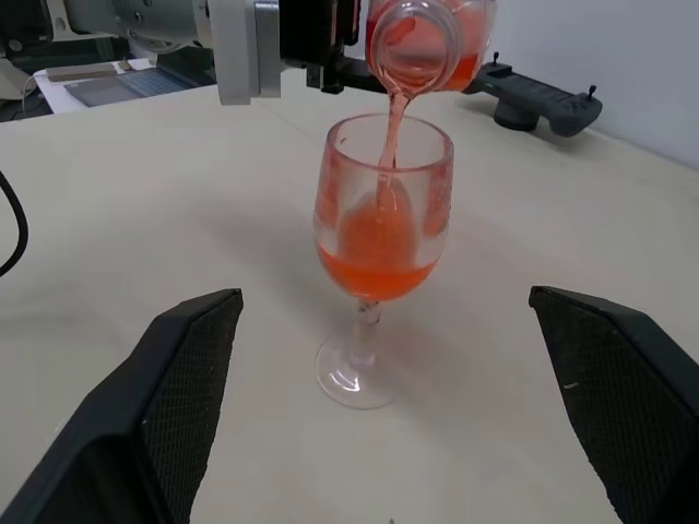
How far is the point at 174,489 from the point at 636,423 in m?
0.073

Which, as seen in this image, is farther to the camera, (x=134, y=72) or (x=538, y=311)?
(x=134, y=72)

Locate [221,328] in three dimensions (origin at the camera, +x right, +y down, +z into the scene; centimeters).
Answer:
(-2.5, 1.4, 8.9)

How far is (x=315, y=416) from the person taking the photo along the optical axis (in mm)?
273

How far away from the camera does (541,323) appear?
0.328 feet

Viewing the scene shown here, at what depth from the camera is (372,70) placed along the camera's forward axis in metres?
0.199

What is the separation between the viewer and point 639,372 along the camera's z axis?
0.067 meters

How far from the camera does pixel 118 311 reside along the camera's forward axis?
328 millimetres

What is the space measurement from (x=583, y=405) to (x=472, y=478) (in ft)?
0.641

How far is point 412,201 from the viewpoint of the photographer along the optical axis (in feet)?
0.607

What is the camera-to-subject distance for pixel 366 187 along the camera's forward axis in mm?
182

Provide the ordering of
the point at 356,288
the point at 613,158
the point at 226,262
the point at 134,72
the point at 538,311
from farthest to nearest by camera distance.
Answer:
the point at 134,72 → the point at 613,158 → the point at 226,262 → the point at 356,288 → the point at 538,311

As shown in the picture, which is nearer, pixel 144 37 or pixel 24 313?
pixel 144 37

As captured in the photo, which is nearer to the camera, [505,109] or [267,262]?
[267,262]

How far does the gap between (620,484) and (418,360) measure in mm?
241

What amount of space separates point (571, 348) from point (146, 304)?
31.9 cm

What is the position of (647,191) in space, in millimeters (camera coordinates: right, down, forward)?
(365, -86, 514)

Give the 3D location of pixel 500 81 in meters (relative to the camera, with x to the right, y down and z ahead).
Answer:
(0.226, -0.262, 0.618)

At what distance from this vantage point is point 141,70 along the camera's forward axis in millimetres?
1131

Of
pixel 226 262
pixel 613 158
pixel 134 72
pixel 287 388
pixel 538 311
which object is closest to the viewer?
pixel 538 311

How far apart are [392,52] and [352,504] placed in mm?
230

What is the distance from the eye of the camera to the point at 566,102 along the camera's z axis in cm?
56.2

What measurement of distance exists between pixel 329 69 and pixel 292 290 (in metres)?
0.185
